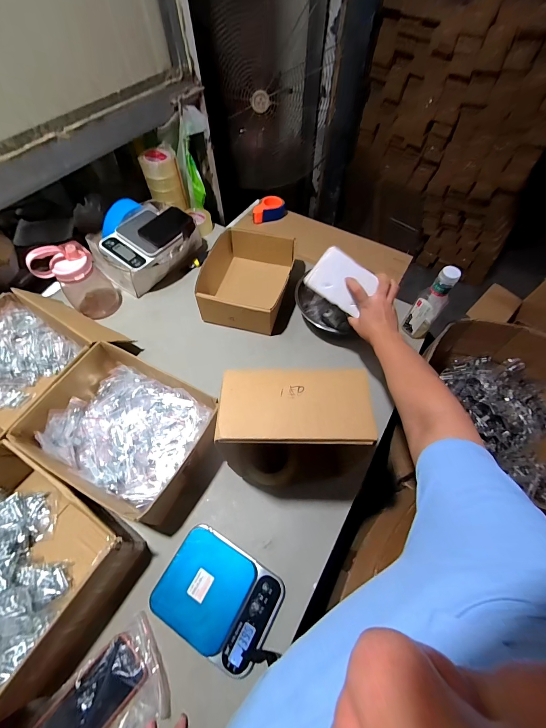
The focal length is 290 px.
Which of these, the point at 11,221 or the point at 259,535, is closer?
the point at 259,535

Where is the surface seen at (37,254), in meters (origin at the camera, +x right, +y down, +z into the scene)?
(-0.535, -0.249, 0.657)

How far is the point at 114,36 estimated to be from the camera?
0.708 m

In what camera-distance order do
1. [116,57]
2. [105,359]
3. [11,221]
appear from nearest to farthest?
1. [105,359]
2. [116,57]
3. [11,221]

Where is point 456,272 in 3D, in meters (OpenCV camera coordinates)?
(0.398, -0.198, 0.625)

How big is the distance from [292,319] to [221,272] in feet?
0.879

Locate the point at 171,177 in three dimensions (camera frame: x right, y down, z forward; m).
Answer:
(-0.328, -0.603, 0.938)

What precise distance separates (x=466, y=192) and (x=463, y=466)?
2.159m

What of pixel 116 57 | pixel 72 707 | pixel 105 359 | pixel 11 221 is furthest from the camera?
pixel 11 221

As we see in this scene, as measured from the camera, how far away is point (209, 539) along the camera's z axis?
0.527 metres

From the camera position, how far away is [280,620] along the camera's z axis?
488 mm

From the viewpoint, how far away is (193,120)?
948 millimetres

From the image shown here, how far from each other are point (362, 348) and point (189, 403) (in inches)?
17.42

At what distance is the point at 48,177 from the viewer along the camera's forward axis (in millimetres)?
700

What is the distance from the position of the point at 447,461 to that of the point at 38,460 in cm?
63.8

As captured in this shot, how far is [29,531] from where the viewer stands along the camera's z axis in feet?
1.776

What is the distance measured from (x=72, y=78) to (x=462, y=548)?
1116 mm

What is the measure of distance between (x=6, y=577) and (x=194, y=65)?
136.4 centimetres

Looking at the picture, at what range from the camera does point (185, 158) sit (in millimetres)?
979

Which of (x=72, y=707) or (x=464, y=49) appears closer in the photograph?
(x=72, y=707)

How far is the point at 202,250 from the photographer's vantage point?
0.973 meters

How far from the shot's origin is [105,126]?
76.6 centimetres

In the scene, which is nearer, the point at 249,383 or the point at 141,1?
the point at 249,383
